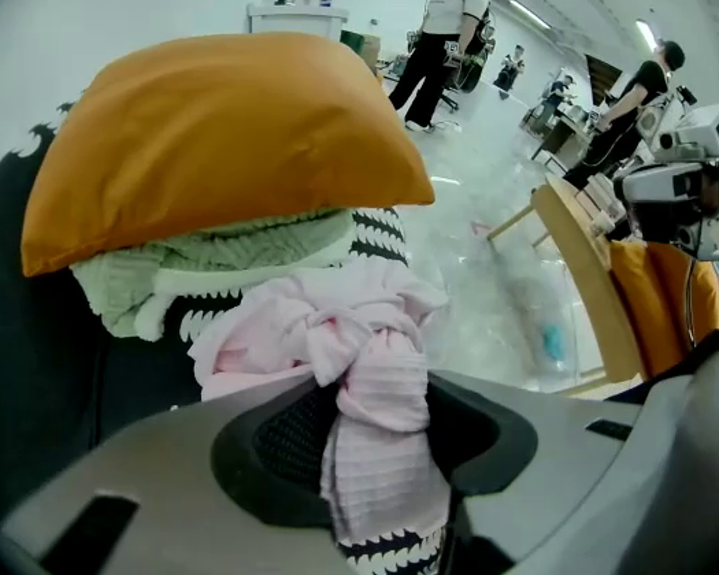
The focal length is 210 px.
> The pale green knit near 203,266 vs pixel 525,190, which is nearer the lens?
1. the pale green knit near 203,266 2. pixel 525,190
1.
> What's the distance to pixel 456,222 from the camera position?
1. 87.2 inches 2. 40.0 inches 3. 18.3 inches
2.
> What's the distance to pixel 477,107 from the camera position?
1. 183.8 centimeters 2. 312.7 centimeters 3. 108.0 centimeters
1.
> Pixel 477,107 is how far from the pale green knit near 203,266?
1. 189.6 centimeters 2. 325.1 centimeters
2.
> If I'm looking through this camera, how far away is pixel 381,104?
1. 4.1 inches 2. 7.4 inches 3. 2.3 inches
2.
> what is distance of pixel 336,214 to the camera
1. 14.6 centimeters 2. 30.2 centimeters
2.
